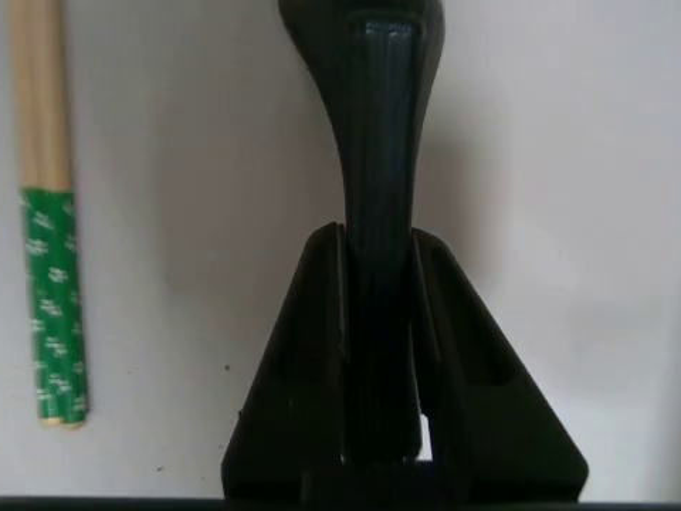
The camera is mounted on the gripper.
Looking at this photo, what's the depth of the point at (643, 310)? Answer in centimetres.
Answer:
16.9 cm
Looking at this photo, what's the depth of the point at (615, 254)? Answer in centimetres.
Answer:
16.5 cm
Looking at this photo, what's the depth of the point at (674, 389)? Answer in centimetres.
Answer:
17.4 cm
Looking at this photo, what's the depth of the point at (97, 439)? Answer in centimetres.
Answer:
15.6 cm
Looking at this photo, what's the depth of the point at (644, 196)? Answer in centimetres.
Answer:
16.2 cm
